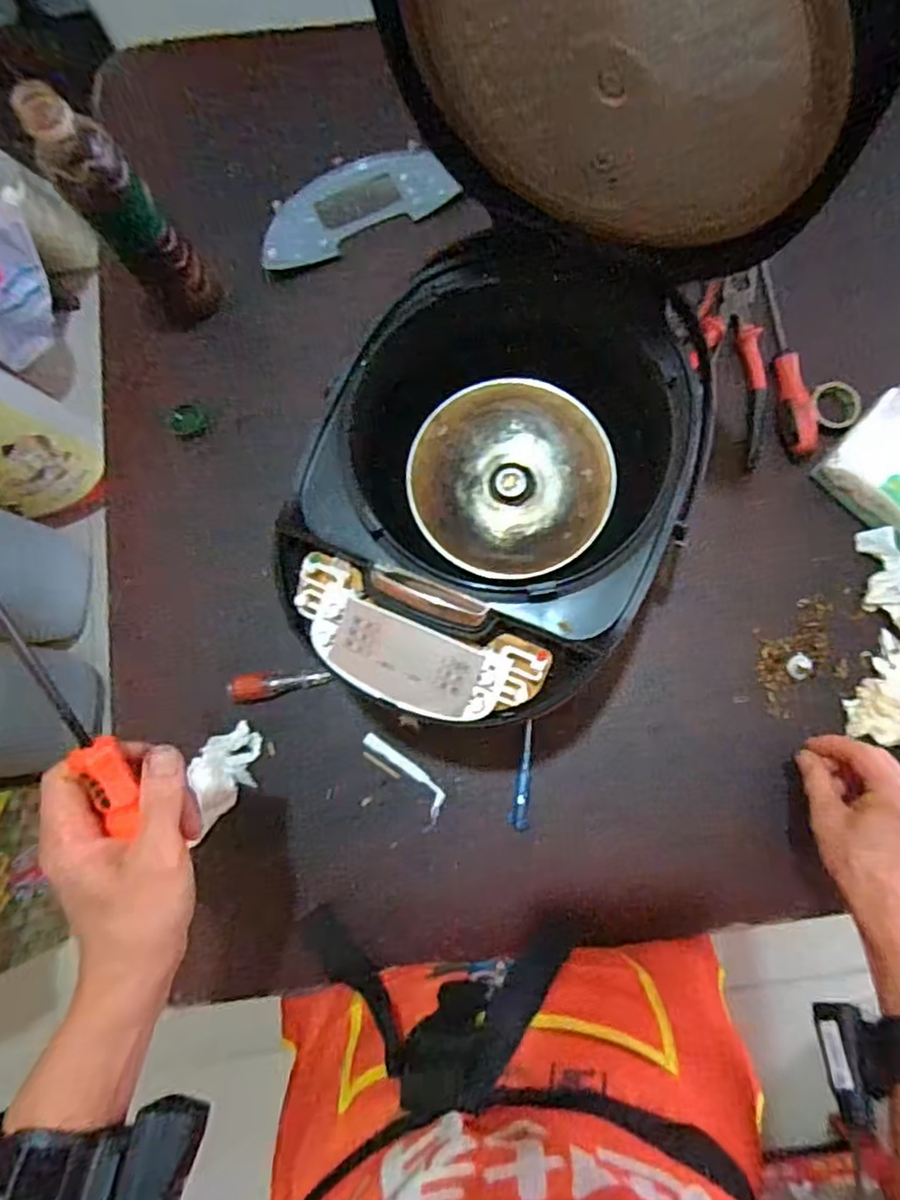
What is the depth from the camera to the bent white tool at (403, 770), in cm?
58.7
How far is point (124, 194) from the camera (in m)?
0.516
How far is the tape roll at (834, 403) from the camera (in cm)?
62.9
